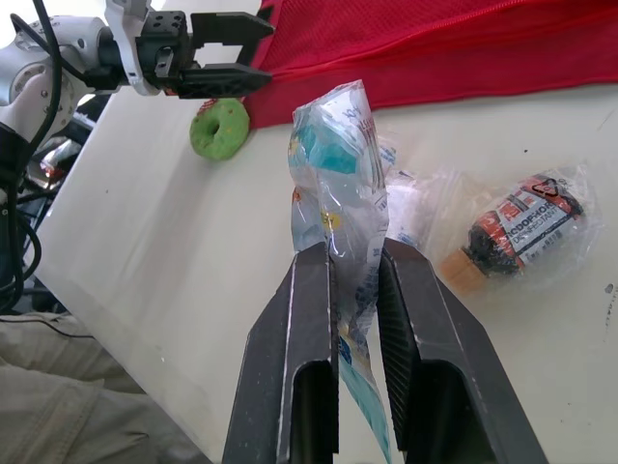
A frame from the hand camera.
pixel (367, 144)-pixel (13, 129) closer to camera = Pixel (367, 144)
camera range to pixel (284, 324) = 6 centimeters
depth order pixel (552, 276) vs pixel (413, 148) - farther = Pixel (413, 148)
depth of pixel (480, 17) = 21 centimeters
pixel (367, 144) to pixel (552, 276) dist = 13 centimeters
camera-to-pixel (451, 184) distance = 20 centimeters
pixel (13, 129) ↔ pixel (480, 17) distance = 34 centimeters
